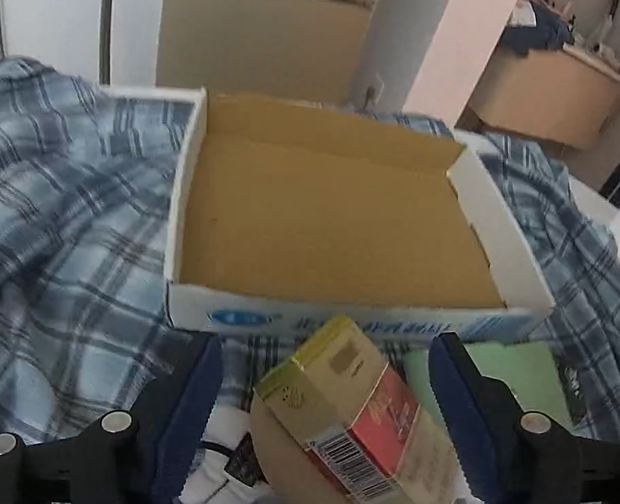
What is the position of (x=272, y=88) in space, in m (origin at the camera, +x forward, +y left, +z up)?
(1.047, 0.103, 0.433)

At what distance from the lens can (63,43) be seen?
1210 millimetres

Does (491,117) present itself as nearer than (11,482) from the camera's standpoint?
No

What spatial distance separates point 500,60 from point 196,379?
151.0cm

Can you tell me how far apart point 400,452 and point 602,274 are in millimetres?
288

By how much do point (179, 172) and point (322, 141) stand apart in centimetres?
14.9

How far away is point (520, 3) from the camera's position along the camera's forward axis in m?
1.059

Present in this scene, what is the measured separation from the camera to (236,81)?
1.012 metres

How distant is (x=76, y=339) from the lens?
0.605 ft

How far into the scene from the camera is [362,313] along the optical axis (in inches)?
8.13

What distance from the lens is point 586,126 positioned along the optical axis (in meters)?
1.493

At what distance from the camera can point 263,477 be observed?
0.151 metres

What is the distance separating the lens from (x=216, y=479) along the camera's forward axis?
5.95 inches

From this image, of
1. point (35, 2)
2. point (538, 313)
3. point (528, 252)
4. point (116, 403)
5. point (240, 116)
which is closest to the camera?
point (116, 403)

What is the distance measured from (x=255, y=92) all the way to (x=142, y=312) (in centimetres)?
95.5

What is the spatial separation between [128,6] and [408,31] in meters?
0.979

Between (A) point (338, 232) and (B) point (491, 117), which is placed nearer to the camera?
(A) point (338, 232)

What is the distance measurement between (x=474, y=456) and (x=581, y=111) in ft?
6.030

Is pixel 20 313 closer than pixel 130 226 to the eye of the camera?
Yes

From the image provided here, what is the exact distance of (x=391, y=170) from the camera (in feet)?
1.175

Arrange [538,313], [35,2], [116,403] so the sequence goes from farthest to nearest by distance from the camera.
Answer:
1. [35,2]
2. [538,313]
3. [116,403]

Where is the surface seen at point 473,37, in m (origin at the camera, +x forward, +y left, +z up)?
(1.111, -0.508, 0.666)

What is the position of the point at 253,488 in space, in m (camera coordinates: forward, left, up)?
(0.151, 0.024, -0.097)
